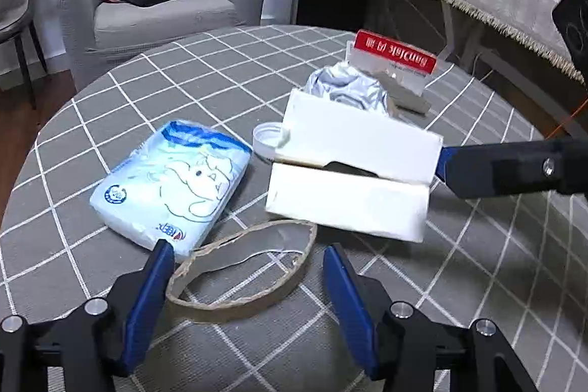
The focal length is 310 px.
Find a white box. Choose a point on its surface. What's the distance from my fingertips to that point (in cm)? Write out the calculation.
Where the fingertips would meet: pixel (248, 249), depth ≈ 13.1 cm
White box: pixel (352, 182), depth ≈ 13.0 cm
Forward = object depth - fingertip depth = 13.0 - 13.1 = -0.1 cm
Right of the fingertips ≈ 4.5 cm
Down from the fingertips ≈ -2.8 cm
Total distance = √(forward² + right² + down²) = √((-0.1)² + 4.5² + (-2.8)²) = 5.3 cm
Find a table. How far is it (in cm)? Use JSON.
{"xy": [301, 389], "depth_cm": 9.5}
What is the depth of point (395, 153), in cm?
13.0
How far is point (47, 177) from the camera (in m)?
0.16
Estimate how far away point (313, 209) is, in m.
0.13
